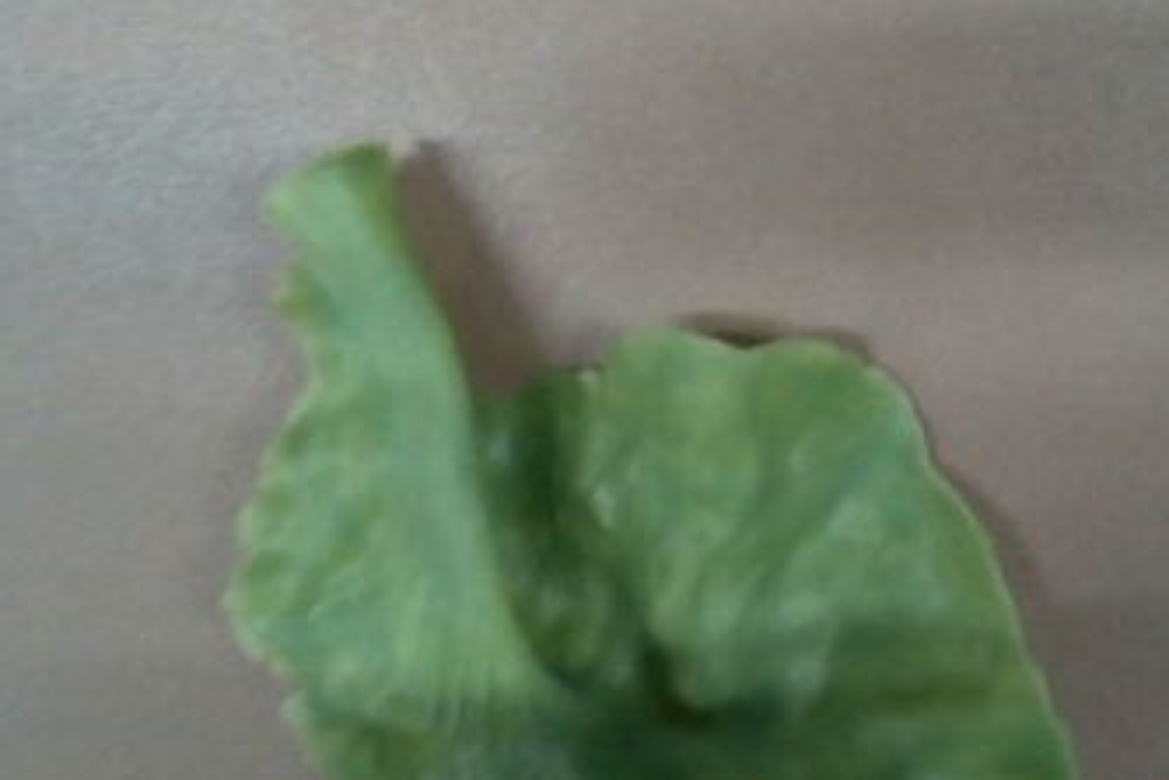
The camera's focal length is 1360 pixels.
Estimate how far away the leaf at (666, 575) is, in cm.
19.1
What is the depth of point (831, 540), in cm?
18.1
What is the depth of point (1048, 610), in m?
0.189
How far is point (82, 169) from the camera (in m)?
0.183
